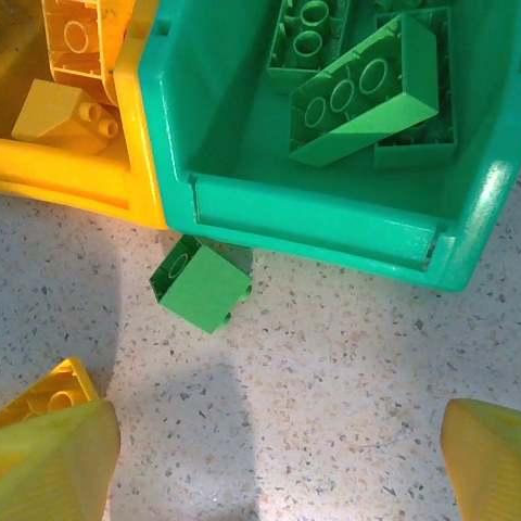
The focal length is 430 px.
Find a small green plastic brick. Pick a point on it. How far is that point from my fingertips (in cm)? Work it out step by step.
Where the fingertips would meet: pixel (279, 422), depth ≈ 9.3 cm
Small green plastic brick: pixel (200, 284), depth ≈ 17.8 cm
Forward = object depth − fingertip depth = 17.8 − 9.3 = 8.5 cm
Right of the fingertips ≈ -3.2 cm
Down from the fingertips ≈ -2.6 cm
Distance = √(forward² + right² + down²) = √(8.5² + (-3.2)² + (-2.6)²) = 9.4 cm
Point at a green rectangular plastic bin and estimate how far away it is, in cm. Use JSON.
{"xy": [304, 212], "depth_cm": 15.7}
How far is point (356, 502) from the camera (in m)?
0.173
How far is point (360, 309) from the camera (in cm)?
18.7
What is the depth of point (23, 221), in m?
0.237
